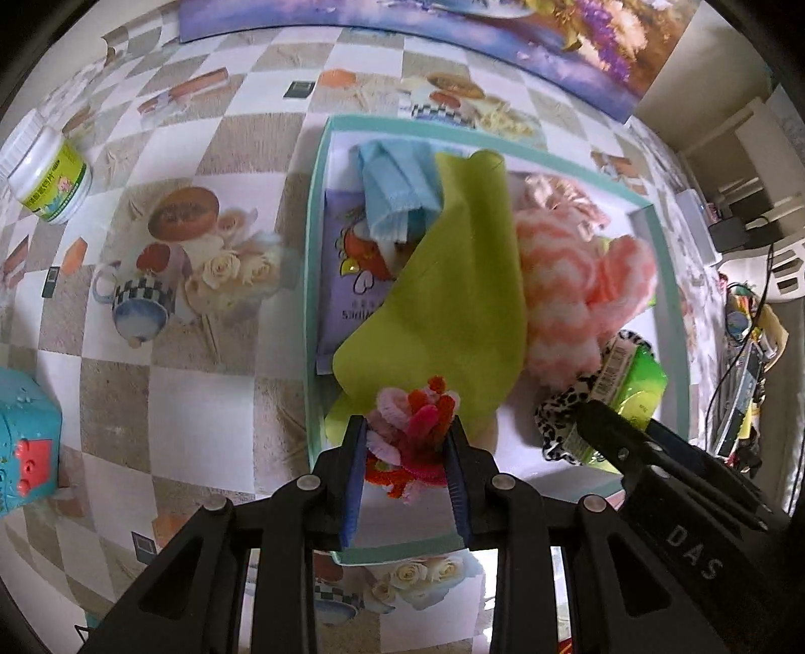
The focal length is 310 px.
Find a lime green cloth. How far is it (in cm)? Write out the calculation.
Location: (453, 292)
Edges: (392, 286), (524, 353)
Size in pixels = √((524 - 392)² + (353 - 286)²) = 148 px
Real size ≈ 6.5 cm
Depth = focal length · real size / size in pixels = 310 · 6.5 / 148 = 13.6 cm
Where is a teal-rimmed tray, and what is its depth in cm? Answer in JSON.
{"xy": [311, 282], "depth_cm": 13.0}
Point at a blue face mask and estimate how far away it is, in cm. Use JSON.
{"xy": [398, 191], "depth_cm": 11.8}
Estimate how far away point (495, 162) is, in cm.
11.8
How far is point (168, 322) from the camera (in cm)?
13.4
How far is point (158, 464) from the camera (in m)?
0.122
